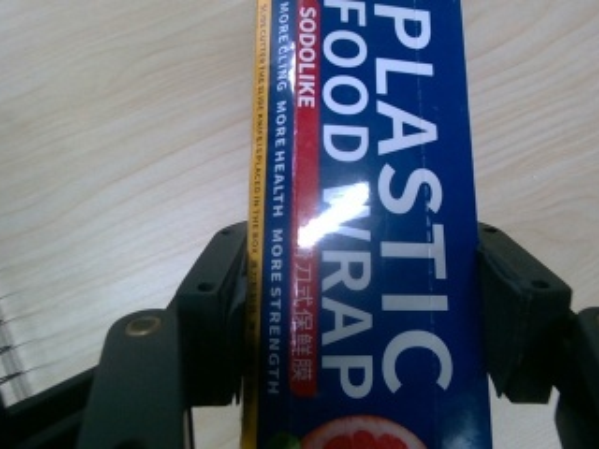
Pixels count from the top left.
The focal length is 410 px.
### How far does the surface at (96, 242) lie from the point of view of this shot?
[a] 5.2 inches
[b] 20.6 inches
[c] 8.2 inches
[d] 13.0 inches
[c] 8.2 inches

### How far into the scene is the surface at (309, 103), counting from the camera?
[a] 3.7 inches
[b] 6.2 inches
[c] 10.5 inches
[a] 3.7 inches

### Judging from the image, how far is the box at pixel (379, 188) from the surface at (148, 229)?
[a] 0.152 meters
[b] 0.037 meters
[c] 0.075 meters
[a] 0.152 meters

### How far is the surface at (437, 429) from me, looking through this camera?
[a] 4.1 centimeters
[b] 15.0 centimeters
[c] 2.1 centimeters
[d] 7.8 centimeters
[d] 7.8 centimeters

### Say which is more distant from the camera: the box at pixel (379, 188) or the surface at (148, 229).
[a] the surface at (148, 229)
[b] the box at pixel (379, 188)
[a] the surface at (148, 229)

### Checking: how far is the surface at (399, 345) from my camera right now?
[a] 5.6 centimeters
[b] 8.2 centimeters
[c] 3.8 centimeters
[b] 8.2 centimeters

